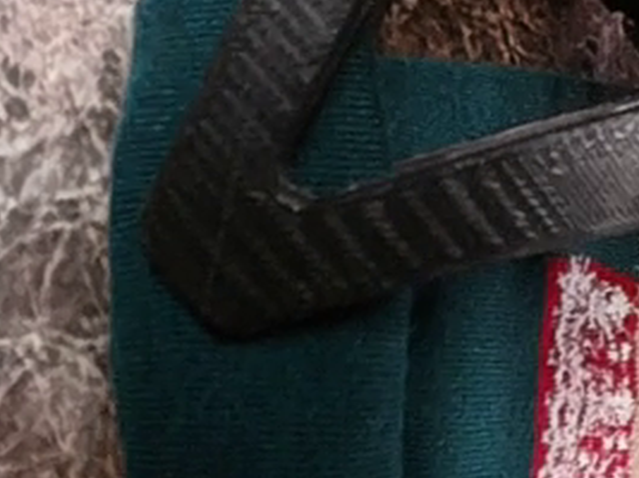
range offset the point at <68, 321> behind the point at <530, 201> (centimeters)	2.6
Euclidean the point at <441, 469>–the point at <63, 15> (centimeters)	7.6
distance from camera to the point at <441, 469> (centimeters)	10.3
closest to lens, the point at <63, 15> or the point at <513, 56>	point at <63, 15>
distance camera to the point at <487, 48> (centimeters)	12.2
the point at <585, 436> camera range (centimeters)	11.4
